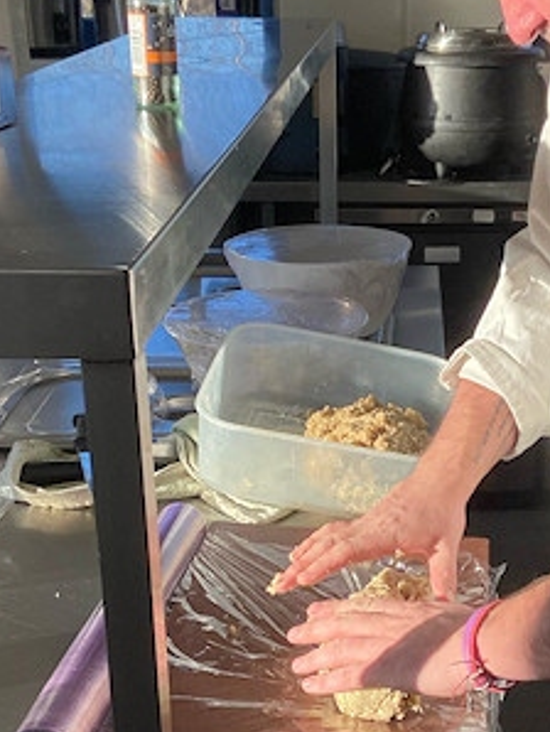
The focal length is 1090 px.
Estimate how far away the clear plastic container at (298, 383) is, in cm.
137.9
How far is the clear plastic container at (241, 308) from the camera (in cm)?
166.0
